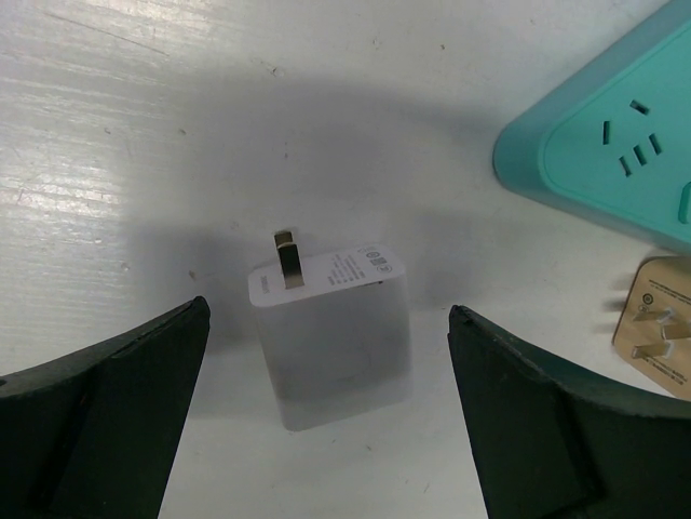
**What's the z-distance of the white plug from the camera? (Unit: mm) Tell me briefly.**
That's 142 mm.

